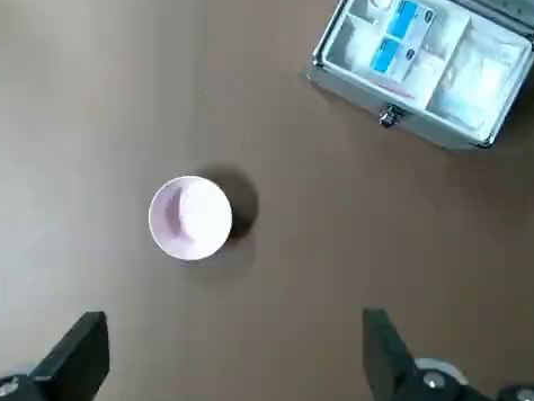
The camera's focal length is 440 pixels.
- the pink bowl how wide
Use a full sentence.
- The width of the pink bowl is 12.0 cm.
